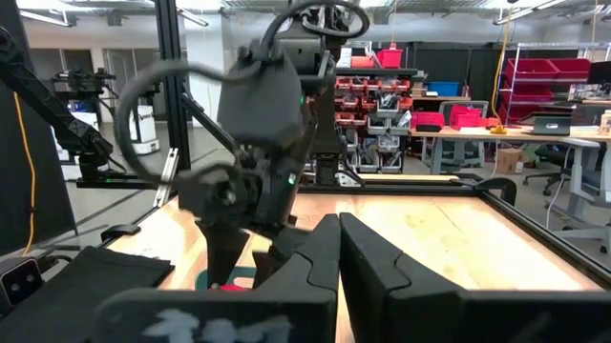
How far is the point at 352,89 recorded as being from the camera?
88.81 inches

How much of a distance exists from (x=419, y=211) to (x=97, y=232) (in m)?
2.579

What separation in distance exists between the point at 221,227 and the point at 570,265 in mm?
498

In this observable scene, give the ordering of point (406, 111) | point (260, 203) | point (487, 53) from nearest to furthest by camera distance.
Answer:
point (260, 203) < point (406, 111) < point (487, 53)

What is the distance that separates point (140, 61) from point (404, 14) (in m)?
4.071

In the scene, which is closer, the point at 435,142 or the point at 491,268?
the point at 491,268

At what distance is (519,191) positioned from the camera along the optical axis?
10.848ft

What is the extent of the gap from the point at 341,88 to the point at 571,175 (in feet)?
5.667

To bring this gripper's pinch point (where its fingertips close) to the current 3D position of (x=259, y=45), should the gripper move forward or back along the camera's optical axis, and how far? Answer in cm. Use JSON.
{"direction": "forward", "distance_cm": 12.4}

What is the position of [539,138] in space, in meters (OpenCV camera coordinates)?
(1.574, -0.233, 2.072)

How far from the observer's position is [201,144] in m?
3.669

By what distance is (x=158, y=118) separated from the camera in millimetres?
5235

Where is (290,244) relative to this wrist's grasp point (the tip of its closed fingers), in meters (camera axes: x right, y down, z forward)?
(-0.023, 0.037, 0.134)

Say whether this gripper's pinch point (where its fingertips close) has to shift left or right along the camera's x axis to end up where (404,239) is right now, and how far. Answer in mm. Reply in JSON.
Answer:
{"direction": "right", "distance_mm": 156}

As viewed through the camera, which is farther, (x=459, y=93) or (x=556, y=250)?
(x=459, y=93)

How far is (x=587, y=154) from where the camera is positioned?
78.36 inches

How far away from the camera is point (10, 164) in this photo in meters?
1.953

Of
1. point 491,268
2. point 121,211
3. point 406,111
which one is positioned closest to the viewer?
point 491,268

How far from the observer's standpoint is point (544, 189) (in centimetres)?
336.2

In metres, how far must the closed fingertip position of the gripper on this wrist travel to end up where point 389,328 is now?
0.054

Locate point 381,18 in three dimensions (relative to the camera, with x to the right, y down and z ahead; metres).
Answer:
(1.095, -2.282, 4.539)

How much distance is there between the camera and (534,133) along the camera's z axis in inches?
86.14

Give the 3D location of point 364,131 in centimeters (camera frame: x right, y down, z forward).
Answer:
(42.8, -31.5, 232.1)

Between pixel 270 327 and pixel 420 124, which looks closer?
pixel 270 327

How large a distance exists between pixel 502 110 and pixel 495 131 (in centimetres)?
176.6

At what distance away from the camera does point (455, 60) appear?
407.0 cm

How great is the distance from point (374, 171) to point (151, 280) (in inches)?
79.60
